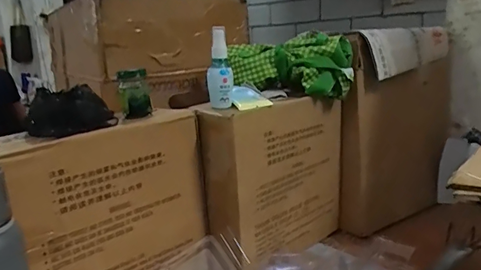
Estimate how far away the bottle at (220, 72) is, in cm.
64.2
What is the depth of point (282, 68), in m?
0.708
